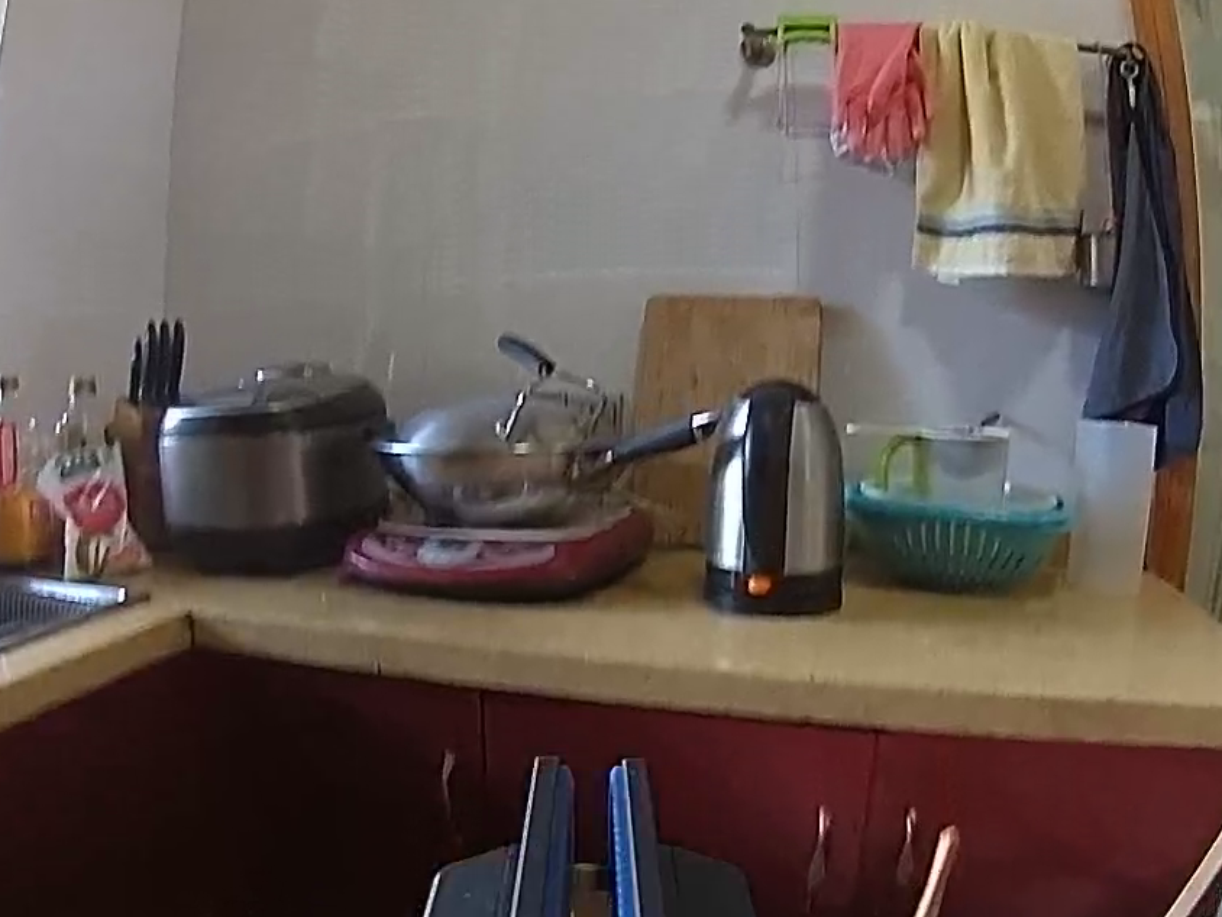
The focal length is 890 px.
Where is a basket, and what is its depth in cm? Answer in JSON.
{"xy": [934, 543], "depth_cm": 96.7}
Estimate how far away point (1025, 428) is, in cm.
115.8
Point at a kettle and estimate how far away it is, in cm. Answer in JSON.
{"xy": [773, 499], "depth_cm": 86.6}
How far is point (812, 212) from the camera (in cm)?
118.9
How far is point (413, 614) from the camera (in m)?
0.91
